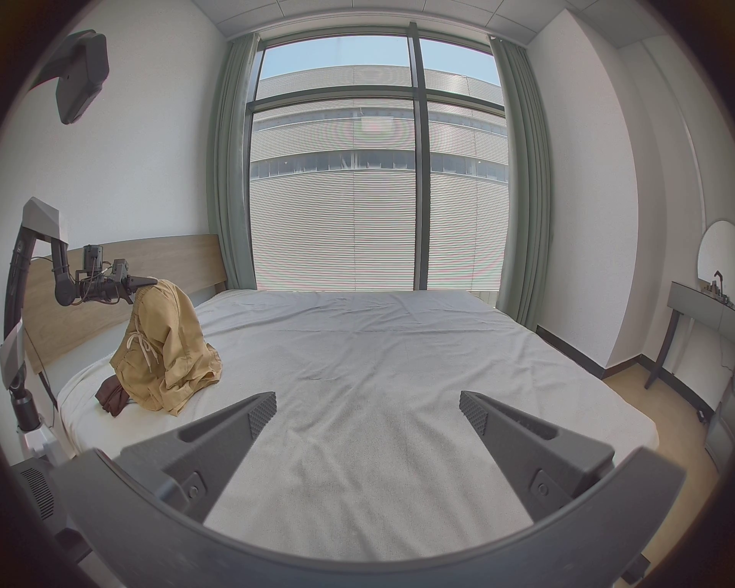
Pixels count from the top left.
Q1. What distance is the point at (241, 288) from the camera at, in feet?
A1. 4.8

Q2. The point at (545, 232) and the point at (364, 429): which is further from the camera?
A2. point at (545, 232)

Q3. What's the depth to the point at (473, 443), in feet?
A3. 1.0

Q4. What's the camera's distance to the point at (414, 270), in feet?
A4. 5.2

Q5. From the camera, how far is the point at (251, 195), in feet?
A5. 4.7

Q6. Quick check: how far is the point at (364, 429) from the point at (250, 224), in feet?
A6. 5.6

